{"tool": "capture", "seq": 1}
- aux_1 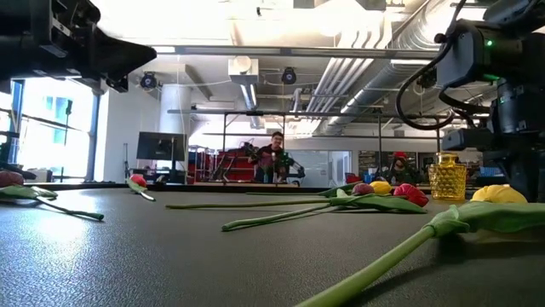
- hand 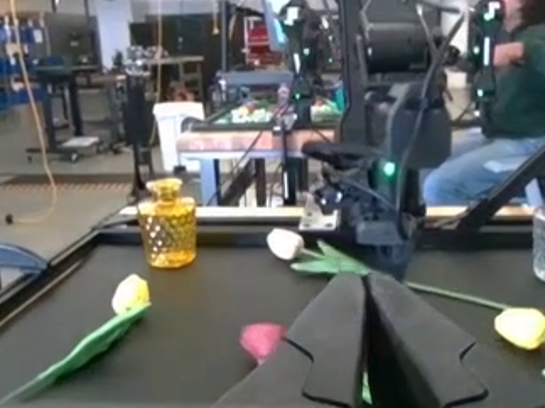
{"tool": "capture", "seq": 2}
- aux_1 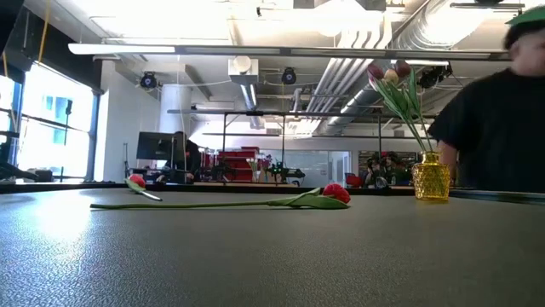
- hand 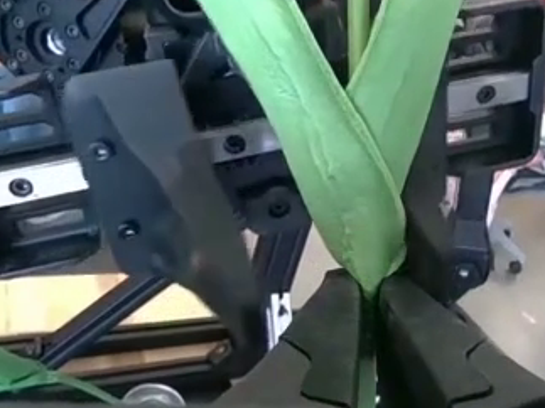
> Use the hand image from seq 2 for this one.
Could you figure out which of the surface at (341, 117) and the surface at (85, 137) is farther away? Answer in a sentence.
Of the surface at (341, 117) and the surface at (85, 137), the one farther from the camera is the surface at (85, 137).
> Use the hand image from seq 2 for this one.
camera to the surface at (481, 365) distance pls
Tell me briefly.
The surface at (481, 365) is at a depth of 6.6 cm.
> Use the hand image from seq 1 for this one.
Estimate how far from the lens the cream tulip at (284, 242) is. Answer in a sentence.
In camera coordinates, the cream tulip at (284, 242) has a depth of 69.3 cm.
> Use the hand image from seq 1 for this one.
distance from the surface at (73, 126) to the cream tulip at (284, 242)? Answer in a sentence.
The segment joining the surface at (73, 126) and the cream tulip at (284, 242) has a length of 559.1 cm.
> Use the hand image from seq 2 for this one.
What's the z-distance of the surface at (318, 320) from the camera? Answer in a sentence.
The photo places the surface at (318, 320) at a depth of 8.0 cm.
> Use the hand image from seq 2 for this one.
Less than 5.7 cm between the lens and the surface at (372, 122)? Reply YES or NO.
NO
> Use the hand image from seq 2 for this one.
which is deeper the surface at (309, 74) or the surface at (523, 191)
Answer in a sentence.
Measured from the camera, the farther of the surface at (309, 74) and the surface at (523, 191) is the surface at (523, 191).
